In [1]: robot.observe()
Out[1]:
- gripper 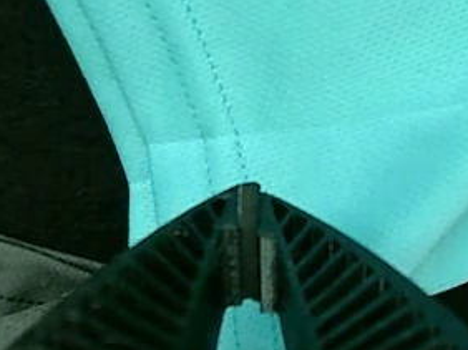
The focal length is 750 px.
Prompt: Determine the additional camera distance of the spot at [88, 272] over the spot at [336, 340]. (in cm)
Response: Close to 7.9 cm.

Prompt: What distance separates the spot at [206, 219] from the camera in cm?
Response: 12.5 cm, roughly.

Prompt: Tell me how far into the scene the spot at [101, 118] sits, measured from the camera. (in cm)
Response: 16.1 cm from the camera.

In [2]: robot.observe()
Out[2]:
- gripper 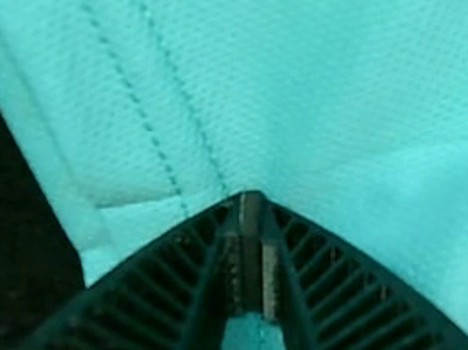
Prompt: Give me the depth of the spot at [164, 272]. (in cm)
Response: Estimated at 11.0 cm.

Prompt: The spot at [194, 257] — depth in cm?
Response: I'd say 11.7 cm.

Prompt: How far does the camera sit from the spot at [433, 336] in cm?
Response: Looks like 9.4 cm.

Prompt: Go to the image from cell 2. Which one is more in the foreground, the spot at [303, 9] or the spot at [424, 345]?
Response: The spot at [424, 345], by the look of it.

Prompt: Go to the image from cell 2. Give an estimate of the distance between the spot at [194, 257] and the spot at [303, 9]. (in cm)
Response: It comes to 4.4 cm.

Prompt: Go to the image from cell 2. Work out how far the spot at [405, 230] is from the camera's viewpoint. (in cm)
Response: I'd say 13.2 cm.

